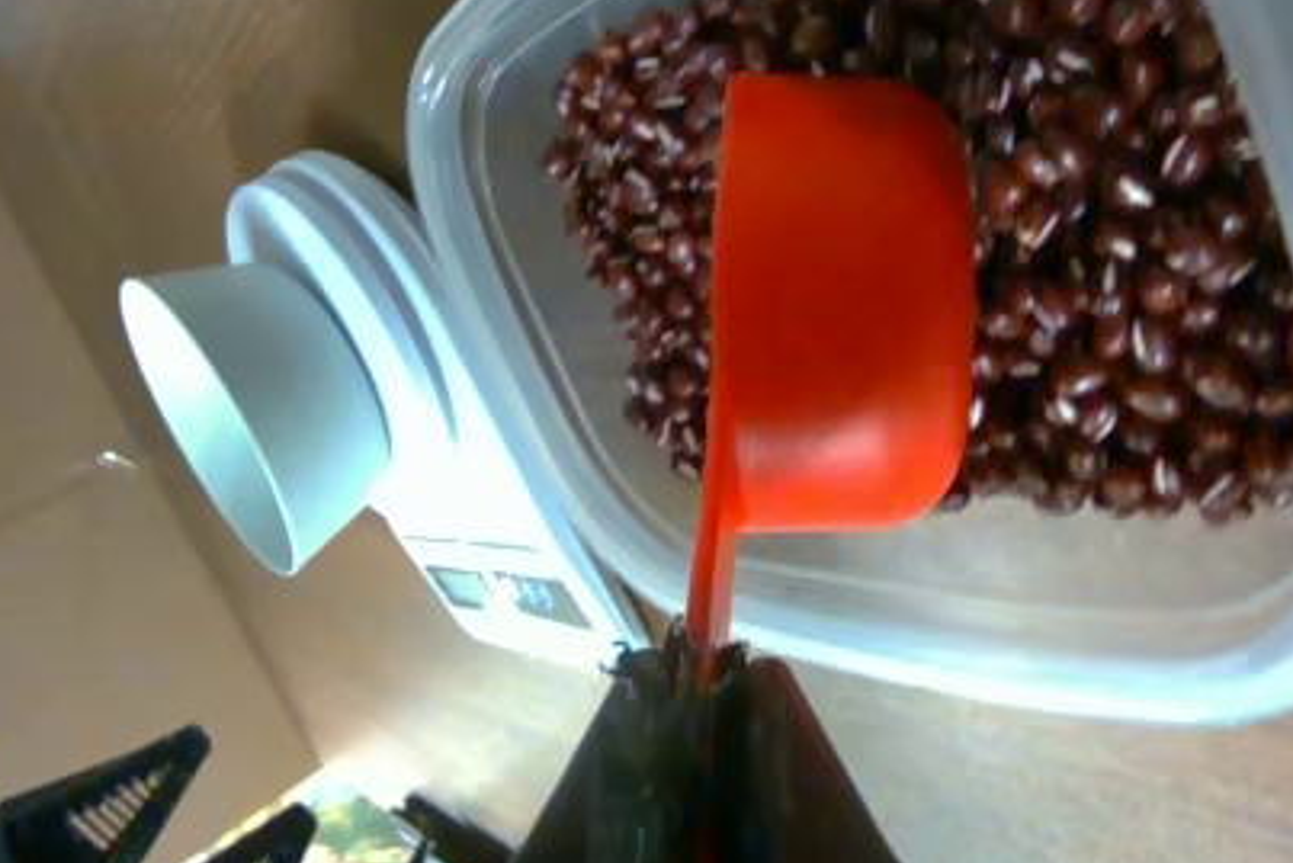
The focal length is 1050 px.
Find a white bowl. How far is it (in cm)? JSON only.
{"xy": [245, 357], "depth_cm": 33.4}
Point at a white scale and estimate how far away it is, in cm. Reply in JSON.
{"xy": [325, 226], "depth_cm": 34.9}
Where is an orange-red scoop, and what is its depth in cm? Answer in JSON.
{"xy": [845, 277], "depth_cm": 11.8}
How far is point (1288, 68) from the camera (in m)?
0.081
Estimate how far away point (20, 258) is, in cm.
103.8
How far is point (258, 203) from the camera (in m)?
0.372
